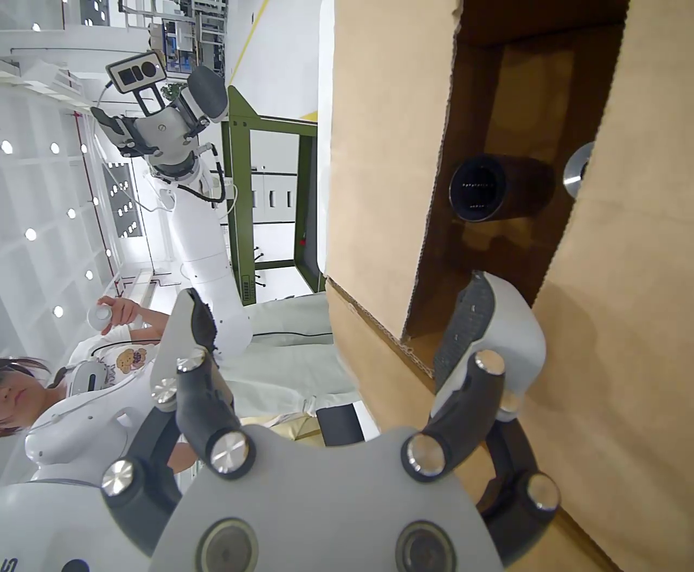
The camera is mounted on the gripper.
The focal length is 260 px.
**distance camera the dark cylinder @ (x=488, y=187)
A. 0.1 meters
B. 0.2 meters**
B. 0.2 meters

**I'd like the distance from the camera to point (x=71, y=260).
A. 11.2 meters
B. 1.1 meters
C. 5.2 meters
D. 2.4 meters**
C. 5.2 meters

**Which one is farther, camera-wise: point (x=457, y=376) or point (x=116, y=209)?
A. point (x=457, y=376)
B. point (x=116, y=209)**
B. point (x=116, y=209)

